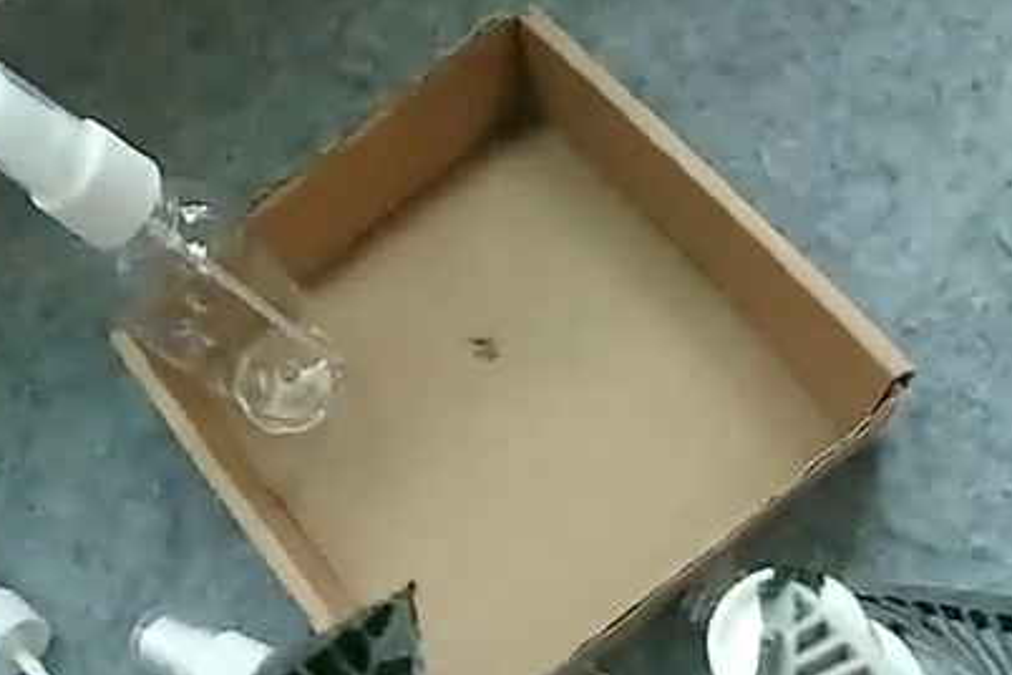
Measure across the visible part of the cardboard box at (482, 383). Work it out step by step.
True span ~ 15.3 cm
Endpoints: (265, 553), (729, 190)
Span in pixels = sqrt((729 - 265)**2 + (553 - 190)**2) = 589 px
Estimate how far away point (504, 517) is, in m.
0.326
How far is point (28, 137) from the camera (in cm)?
22.5
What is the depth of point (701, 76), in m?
0.355
